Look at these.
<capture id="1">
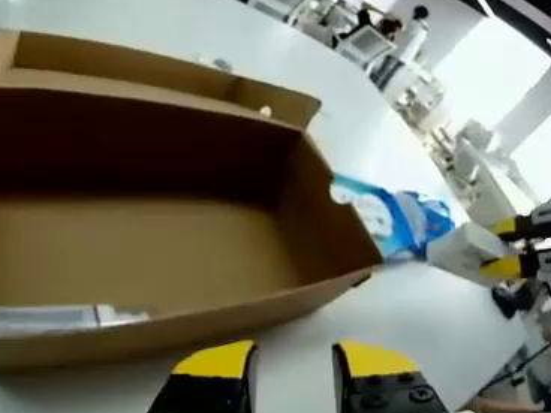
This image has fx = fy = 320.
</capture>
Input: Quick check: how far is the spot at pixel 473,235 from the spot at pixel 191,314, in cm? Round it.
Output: 27
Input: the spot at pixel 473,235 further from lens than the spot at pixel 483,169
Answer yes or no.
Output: no
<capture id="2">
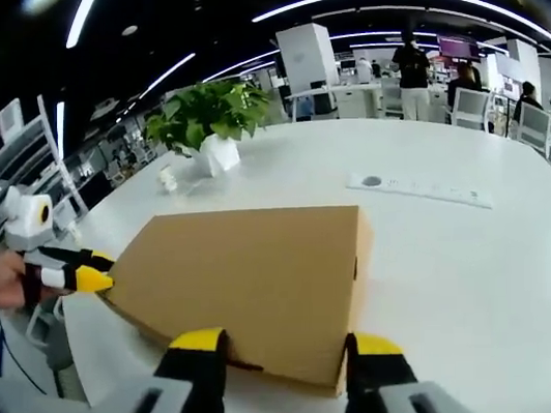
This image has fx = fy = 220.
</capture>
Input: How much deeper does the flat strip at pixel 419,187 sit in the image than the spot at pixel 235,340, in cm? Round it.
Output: 24
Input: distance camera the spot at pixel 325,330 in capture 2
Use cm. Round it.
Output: 10
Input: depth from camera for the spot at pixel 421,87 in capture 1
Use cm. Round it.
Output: 410
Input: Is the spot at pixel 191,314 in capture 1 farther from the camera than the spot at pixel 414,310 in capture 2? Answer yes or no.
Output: no
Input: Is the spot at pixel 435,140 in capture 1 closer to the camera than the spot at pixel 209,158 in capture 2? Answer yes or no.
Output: no
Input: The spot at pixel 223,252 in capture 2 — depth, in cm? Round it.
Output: 17
